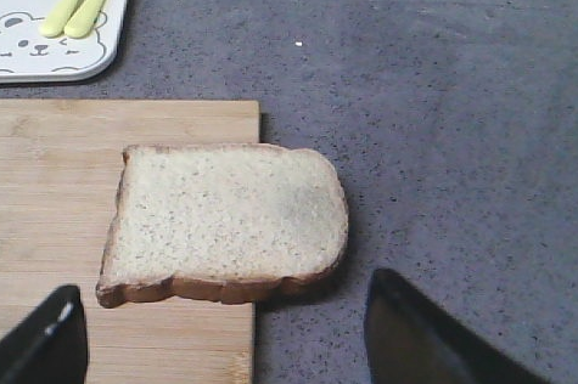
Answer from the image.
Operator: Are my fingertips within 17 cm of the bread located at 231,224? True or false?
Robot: false
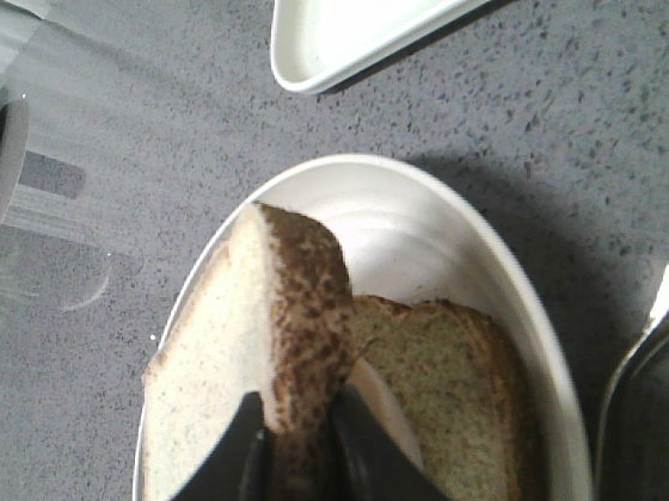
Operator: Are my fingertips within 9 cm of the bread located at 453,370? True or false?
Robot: true
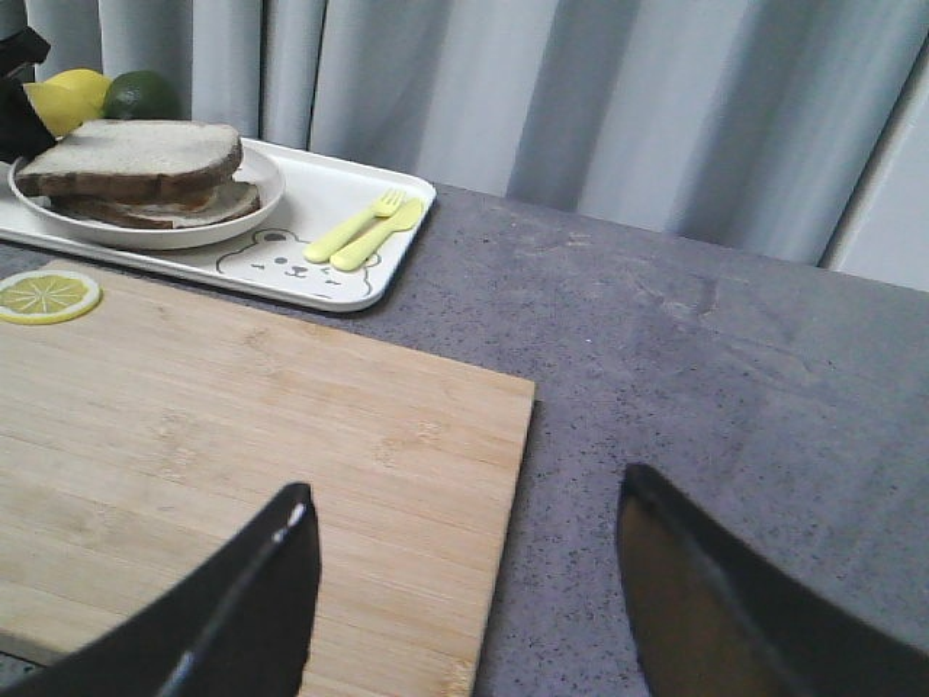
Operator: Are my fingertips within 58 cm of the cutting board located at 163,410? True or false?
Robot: true
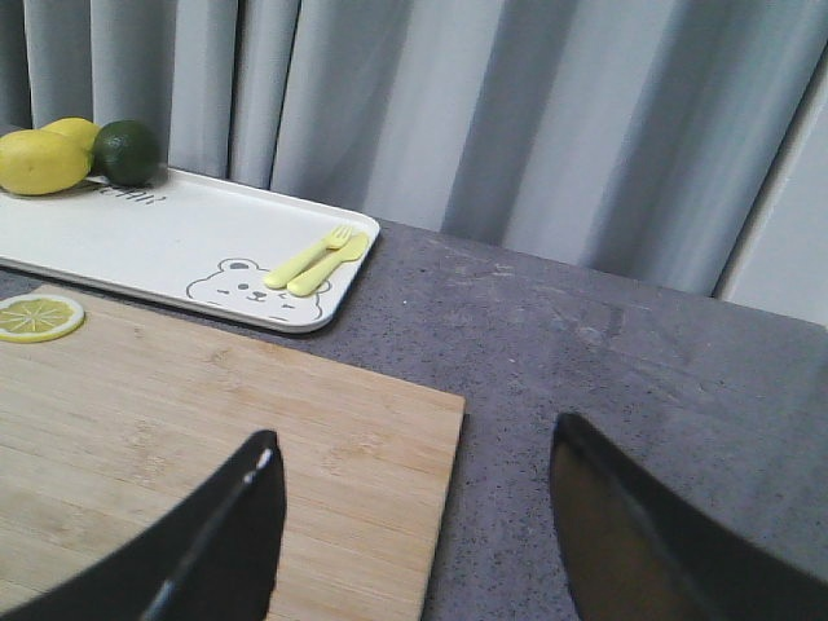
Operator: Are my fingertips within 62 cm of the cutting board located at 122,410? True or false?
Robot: true
